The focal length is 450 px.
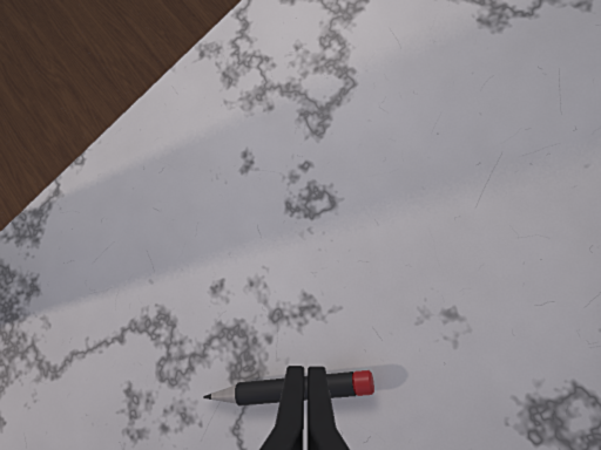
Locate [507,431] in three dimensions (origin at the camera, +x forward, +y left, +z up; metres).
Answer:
(0.203, -0.093, -0.093)

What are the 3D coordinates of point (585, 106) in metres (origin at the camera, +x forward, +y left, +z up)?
(0.216, -0.135, 0.057)

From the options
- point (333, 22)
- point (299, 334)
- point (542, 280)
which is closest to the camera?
point (542, 280)

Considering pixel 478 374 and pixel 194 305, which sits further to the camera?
pixel 194 305

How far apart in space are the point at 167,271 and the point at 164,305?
0.019m

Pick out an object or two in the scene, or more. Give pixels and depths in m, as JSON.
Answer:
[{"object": "marker", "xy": [274, 386], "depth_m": 0.222}]

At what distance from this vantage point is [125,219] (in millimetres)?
271

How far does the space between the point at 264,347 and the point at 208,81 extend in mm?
158

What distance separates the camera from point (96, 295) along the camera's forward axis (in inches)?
10.53

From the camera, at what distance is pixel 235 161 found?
25.8 centimetres

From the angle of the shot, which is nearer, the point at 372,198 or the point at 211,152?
the point at 372,198

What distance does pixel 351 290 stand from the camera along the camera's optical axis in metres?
0.231

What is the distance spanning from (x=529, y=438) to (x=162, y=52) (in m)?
1.240

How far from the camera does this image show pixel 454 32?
0.238 m

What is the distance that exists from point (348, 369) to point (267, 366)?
42 millimetres

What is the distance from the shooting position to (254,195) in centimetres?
25.2

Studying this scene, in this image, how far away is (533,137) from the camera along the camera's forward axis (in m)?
0.220

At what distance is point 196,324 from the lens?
24.9 cm
